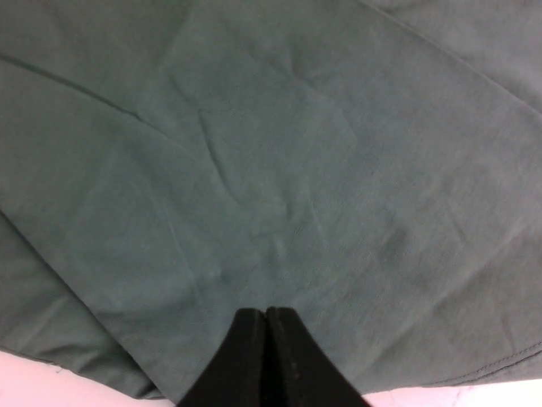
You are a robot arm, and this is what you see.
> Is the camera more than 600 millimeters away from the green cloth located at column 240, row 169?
Nope
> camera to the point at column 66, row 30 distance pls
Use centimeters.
22.8 centimeters
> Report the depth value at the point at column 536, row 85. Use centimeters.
25.3 centimeters
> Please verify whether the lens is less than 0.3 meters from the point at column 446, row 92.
Yep
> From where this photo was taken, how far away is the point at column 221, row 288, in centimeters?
23.1 centimeters
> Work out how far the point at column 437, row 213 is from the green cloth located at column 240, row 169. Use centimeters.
9.5 centimeters
